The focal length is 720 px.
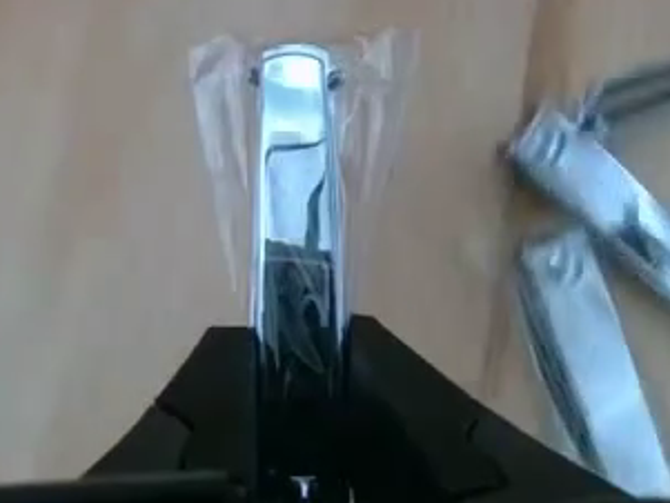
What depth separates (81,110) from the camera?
17.6 centimetres

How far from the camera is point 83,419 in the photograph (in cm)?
16.2

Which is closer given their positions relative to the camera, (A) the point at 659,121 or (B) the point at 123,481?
(B) the point at 123,481

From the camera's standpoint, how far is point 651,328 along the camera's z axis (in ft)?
0.594

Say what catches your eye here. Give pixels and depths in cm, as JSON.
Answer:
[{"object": "silvery nail clipper", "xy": [297, 234], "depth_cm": 10.1}]

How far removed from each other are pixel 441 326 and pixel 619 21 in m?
0.095

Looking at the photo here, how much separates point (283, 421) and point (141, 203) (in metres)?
0.096

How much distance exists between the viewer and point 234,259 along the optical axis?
0.173 meters

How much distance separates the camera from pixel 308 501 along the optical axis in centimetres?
9.2

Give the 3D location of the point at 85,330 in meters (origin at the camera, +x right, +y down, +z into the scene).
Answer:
(-0.059, 0.019, 0.166)

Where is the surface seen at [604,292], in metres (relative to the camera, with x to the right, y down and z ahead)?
(0.061, 0.009, 0.177)

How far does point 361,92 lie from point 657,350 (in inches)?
3.66

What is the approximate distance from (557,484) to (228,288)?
4.59 inches

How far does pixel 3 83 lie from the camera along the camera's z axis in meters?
0.175

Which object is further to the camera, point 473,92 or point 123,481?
point 473,92

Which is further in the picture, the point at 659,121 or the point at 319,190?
the point at 659,121

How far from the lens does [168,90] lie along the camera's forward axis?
0.591ft

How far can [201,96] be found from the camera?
18.0 centimetres
